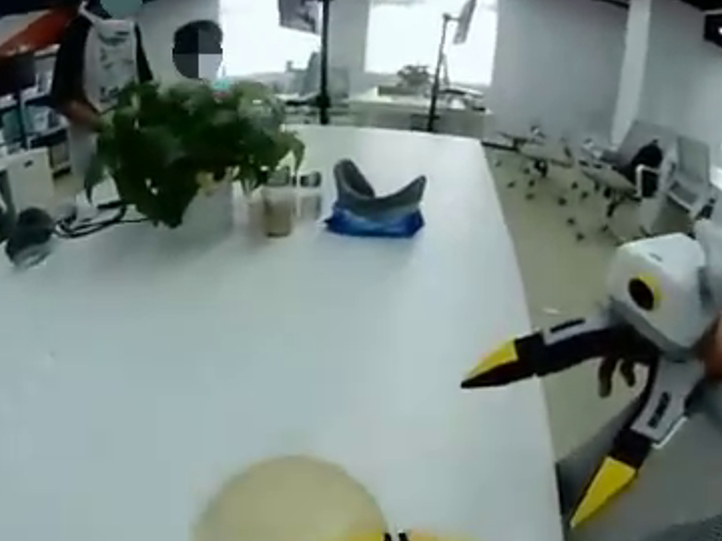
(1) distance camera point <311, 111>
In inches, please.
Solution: It's about 89.9 inches away.
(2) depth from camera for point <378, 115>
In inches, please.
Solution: Point <378, 115> sits about 134.2 inches away.
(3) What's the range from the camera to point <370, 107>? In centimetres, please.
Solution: 339.8 centimetres from the camera.
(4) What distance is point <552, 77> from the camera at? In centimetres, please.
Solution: Approximately 445.9 centimetres.
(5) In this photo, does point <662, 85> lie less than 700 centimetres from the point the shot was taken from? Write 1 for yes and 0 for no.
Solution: 1
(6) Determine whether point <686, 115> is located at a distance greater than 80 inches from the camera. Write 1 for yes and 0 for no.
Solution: 1
